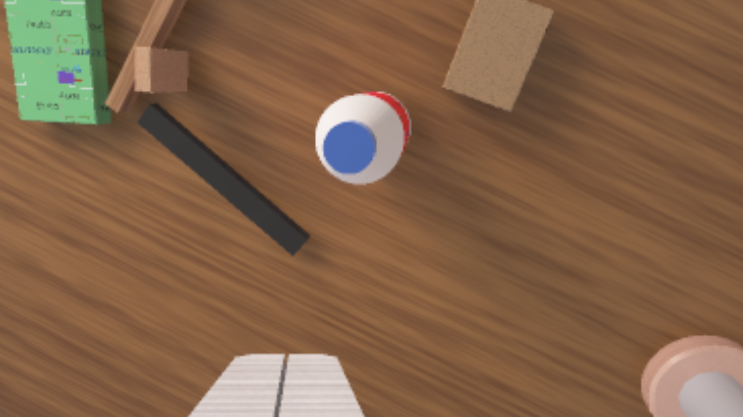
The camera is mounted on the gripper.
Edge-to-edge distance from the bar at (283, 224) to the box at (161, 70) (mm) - 19 mm
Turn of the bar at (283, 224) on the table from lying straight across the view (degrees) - 41 degrees
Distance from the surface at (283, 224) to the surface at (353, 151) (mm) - 164 mm
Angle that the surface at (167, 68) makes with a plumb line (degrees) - 0 degrees
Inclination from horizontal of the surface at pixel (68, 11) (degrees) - 0 degrees
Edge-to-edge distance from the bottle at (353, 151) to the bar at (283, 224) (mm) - 79 mm
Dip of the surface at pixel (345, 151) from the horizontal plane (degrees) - 0 degrees
